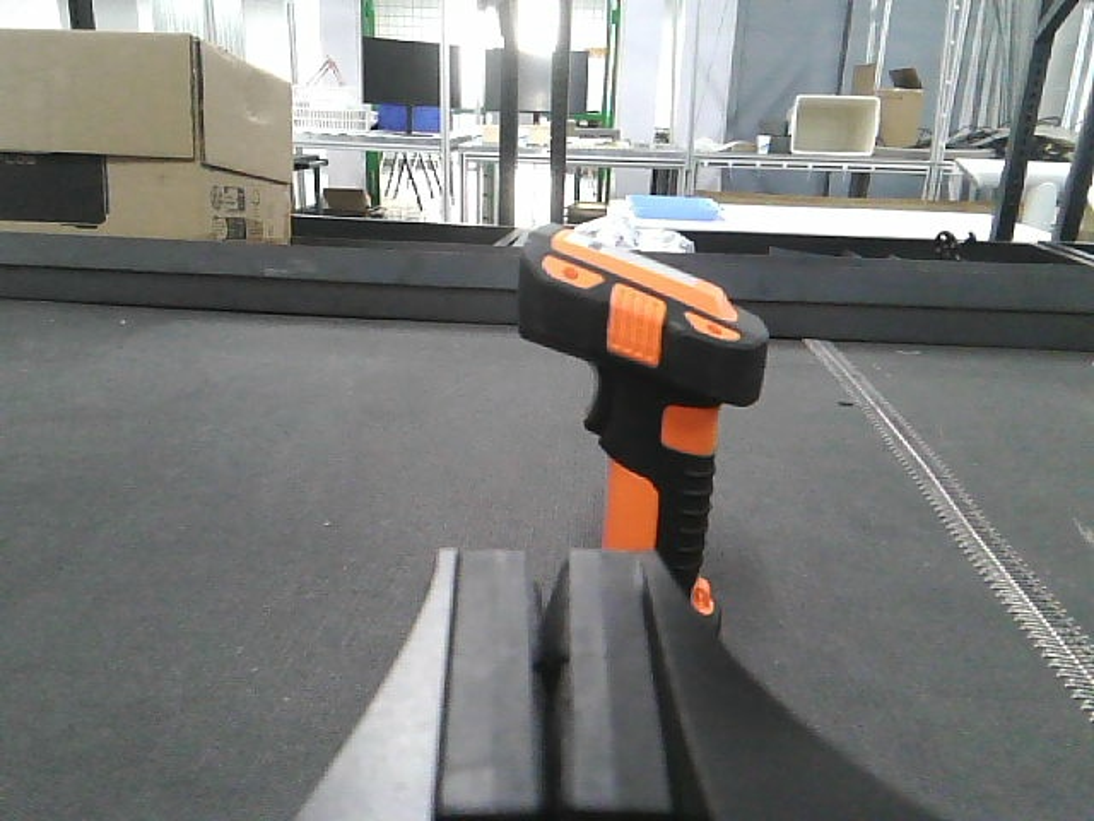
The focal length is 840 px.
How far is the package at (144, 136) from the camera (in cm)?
91.1
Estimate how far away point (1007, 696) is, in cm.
36.5
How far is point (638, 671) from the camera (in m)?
0.088
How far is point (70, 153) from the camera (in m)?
0.957
